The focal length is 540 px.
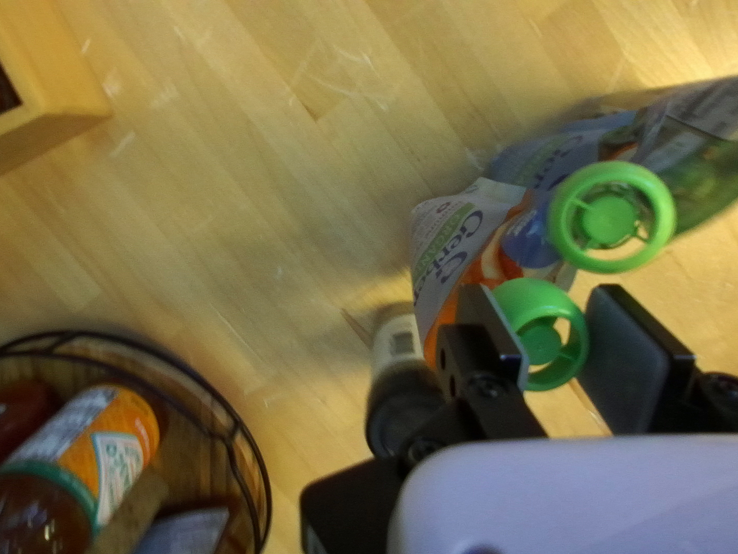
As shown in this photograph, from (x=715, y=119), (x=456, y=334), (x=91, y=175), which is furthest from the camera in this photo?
(x=91, y=175)

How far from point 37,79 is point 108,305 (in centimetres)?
14.4

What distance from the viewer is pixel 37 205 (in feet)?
1.02

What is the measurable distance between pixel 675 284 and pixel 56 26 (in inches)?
14.28

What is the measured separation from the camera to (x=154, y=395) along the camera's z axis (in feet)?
1.00

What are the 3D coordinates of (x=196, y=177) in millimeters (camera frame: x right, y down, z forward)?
(-100, -57, 304)

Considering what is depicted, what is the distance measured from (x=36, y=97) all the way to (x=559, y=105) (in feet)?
0.83

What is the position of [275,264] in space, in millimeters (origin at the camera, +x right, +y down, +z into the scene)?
(-56, -7, 318)

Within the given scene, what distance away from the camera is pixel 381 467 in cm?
10.6

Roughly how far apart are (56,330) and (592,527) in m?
0.34

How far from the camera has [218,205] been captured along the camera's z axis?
30.8 cm

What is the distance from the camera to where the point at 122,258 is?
0.32m

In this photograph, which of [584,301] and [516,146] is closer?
[516,146]

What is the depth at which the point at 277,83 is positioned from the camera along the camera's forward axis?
0.945ft

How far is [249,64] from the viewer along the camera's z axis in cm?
28.6

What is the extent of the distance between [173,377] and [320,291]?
10.2 cm

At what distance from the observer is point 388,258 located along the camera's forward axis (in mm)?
315

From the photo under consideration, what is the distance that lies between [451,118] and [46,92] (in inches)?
7.84

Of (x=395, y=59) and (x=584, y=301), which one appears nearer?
(x=395, y=59)

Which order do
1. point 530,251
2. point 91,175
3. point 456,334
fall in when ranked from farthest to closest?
point 91,175 → point 530,251 → point 456,334

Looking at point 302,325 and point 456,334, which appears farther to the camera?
point 302,325

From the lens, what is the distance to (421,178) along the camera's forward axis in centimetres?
30.1

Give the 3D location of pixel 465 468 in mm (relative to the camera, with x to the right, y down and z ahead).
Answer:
(14, 27, 78)
